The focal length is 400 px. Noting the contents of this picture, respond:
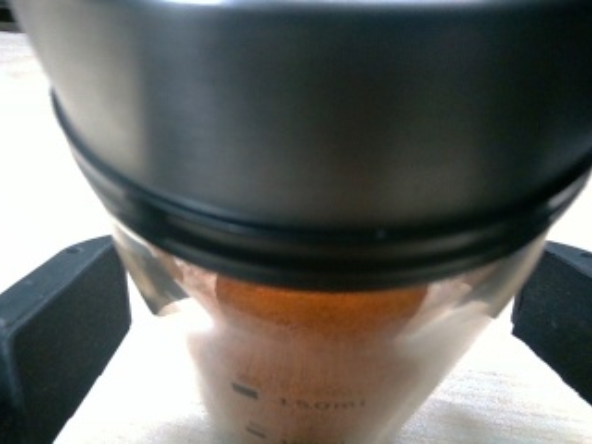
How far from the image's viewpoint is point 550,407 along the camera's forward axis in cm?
14.3

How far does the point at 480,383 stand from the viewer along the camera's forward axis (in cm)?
14.8

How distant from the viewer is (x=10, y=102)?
0.811ft

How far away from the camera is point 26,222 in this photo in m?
0.186

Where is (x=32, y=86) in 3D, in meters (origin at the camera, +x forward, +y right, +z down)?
(0.261, -0.176, -0.091)

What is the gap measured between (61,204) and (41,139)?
2.27 inches

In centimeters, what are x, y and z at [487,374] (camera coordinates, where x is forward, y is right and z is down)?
(15.0, 7.1, 5.6)

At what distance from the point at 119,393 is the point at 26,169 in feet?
0.454

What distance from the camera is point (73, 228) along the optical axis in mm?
186

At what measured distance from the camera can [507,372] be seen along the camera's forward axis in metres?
0.151

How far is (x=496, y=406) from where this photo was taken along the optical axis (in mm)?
143

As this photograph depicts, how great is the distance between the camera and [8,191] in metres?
0.198

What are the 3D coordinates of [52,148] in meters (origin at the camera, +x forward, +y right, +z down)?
(0.220, -0.136, -0.041)

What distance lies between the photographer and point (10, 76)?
267mm
